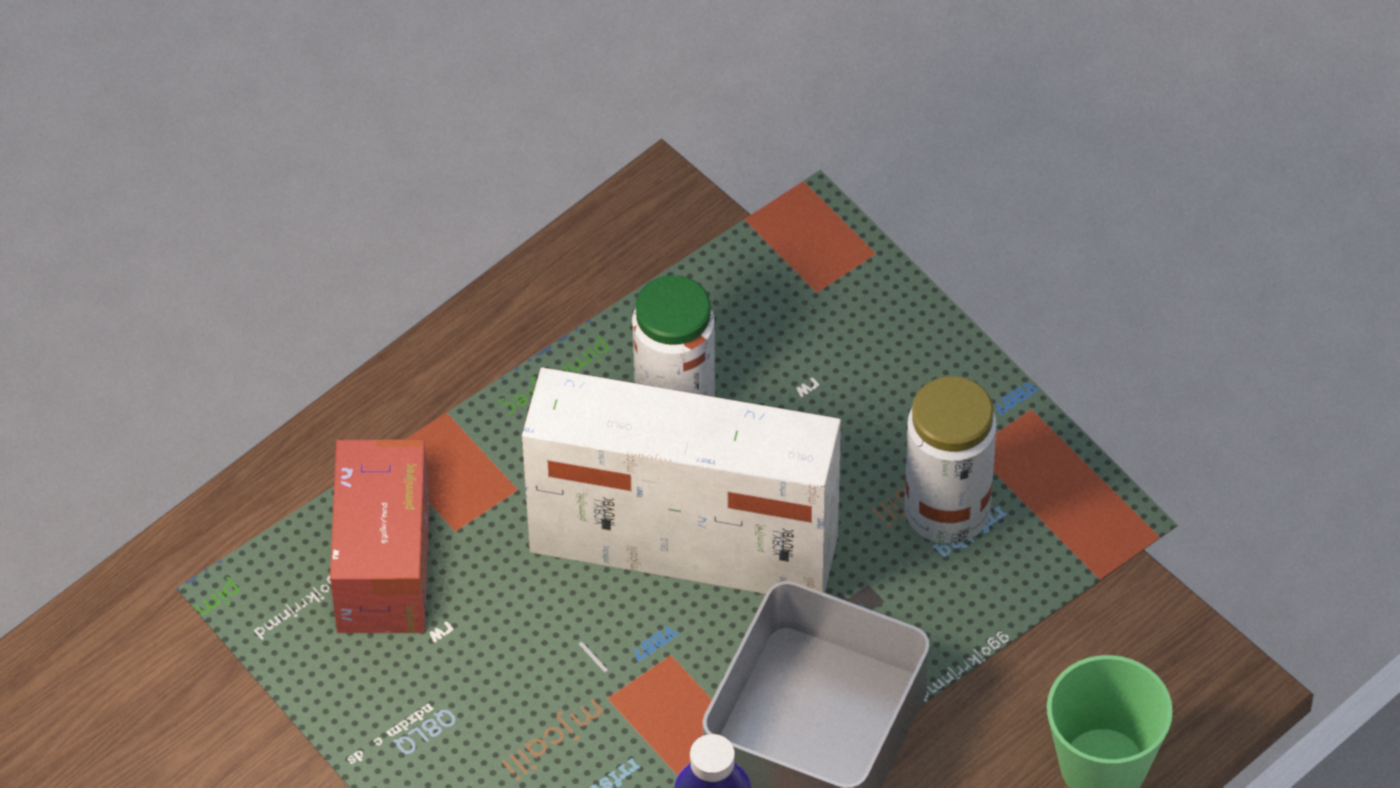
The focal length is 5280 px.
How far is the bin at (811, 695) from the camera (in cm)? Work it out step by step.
True size ≈ 13.8 cm
Edges: (733, 658), (903, 740)
Size in the image = √((903 - 733)² + (740 - 658)²) = 189 px
Depth = focal length · true size / size in the image = 5280 · 13.8 / 189 = 385.5 cm
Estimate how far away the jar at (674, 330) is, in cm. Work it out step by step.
True size ≈ 8.8 cm
Edges: (674, 275), (674, 390)
Size in the image = 390 - 275 = 115 px
Depth = focal length · true size / size in the image = 5280 · 8.8 / 115 = 404.0 cm
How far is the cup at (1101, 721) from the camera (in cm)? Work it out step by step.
True size ≈ 8.7 cm
Edges: (1049, 721), (1170, 721)
Size in the image = 1170 - 1049 = 121 px
Depth = focal length · true size / size in the image = 5280 · 8.7 / 121 = 379.6 cm
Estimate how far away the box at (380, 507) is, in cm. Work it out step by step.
True size ≈ 14.2 cm
Edges: (376, 632), (383, 440)
Size in the image = √((383 - 376)² + (632 - 440)²) = 192 px
Depth = focal length · true size / size in the image = 5280 · 14.2 / 192 = 390.5 cm
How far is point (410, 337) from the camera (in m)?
4.06
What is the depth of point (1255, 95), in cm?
518.6
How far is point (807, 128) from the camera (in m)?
5.17
